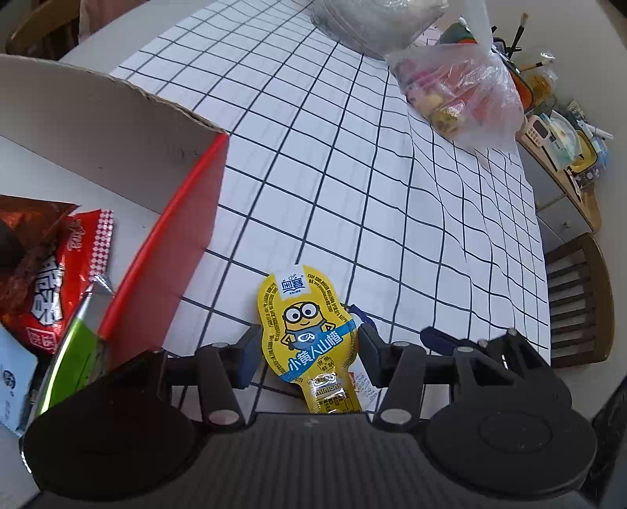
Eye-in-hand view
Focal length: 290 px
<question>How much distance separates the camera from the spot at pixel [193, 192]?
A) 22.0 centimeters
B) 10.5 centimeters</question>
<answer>B</answer>
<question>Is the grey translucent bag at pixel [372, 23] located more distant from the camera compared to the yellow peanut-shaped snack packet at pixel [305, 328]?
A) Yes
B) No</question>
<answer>A</answer>
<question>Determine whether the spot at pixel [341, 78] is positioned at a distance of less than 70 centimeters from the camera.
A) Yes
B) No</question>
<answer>A</answer>
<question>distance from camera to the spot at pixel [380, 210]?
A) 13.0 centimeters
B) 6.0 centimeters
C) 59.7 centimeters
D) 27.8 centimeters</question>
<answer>D</answer>
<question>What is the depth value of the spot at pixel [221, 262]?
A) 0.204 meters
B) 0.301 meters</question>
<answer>A</answer>
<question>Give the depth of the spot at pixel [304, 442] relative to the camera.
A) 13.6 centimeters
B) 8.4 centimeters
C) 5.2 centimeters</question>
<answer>C</answer>
